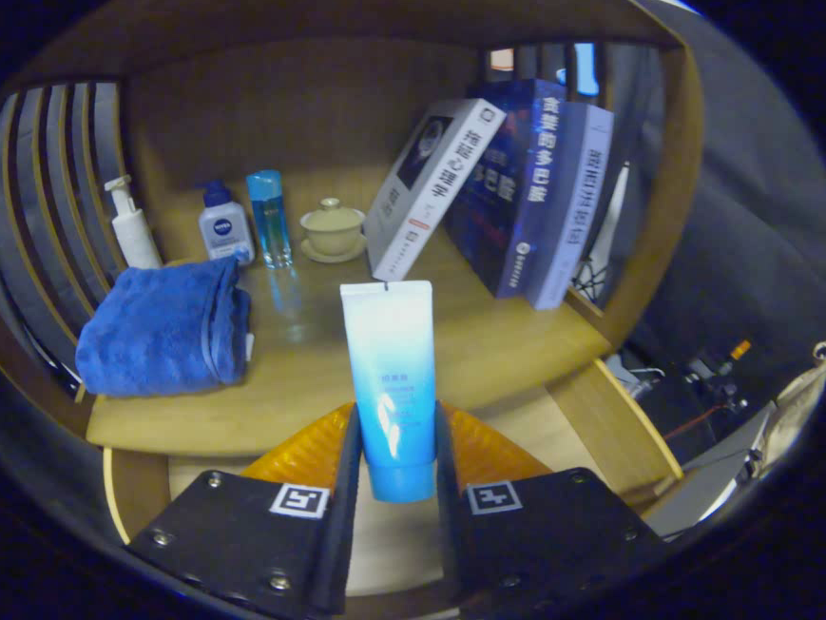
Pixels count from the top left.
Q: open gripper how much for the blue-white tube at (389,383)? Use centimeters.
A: 3.4 centimeters.
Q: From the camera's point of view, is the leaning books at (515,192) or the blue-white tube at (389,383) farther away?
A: The leaning books.
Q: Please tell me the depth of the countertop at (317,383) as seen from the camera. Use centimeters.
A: 24.1 centimeters.
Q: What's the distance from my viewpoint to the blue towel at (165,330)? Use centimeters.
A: 19.8 centimeters.
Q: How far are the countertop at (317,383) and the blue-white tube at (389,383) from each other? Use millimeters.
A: 144 millimeters.
